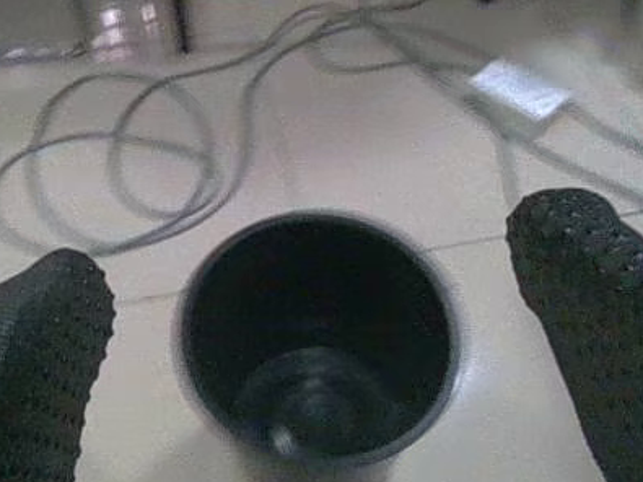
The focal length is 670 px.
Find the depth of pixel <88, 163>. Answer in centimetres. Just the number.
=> 101.8
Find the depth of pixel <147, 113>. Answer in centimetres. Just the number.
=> 108.4
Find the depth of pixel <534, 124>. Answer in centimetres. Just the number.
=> 106.7
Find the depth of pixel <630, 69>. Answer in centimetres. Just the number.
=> 117.2
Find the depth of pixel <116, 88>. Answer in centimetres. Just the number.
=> 111.5
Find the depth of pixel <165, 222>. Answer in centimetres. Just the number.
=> 96.0
